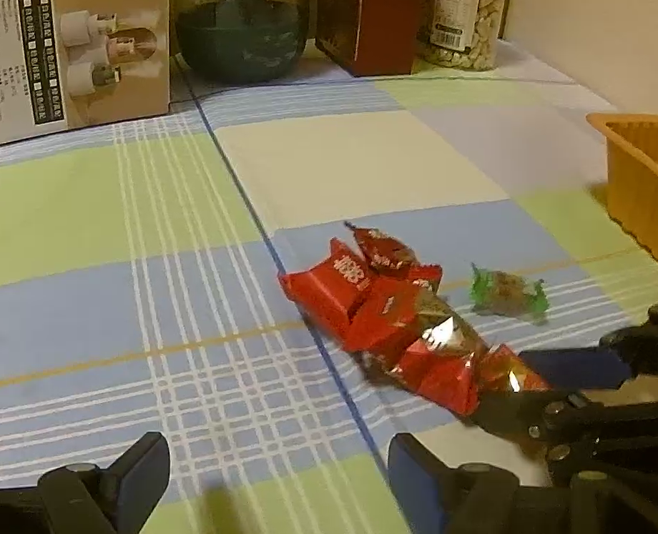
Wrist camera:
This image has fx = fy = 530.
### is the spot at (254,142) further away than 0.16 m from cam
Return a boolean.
True

